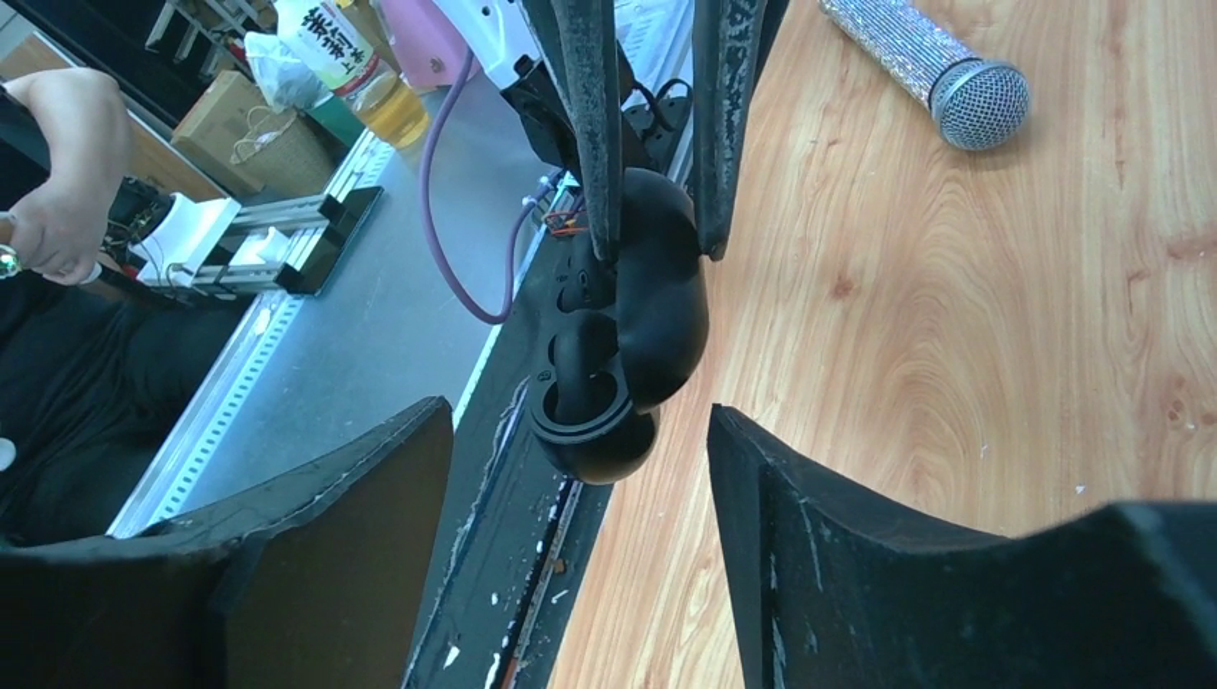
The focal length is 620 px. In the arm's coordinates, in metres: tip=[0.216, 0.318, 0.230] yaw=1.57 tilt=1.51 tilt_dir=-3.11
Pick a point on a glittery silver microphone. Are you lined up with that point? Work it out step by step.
Glittery silver microphone: pixel (973, 94)
Going straight down, the gripper lands at: (788, 604)
Offset right in the image ≈ 0.164 m
Offset up in the image ≈ 0.251 m
Image right, in the arm's axes = (cos(yaw), sin(yaw)) = (cos(1.57), sin(1.57)) = (0.001, 1.000)
Image up, in the arm's axes = (-sin(yaw), cos(yaw)) = (-1.000, 0.001)
Move = offset right × image right + offset up × image up = 0.164 × (0.001, 1.000) + 0.251 × (-1.000, 0.001) = (-0.251, 0.164) m
Target = tip + move = (0.216, 0.318) + (-0.251, 0.164) = (-0.035, 0.482) m
Distance to move = √((-0.251)² + 0.164²) = 0.300 m
Lined up (within 0.02 m)? 0.300 ≥ 0.02, so no
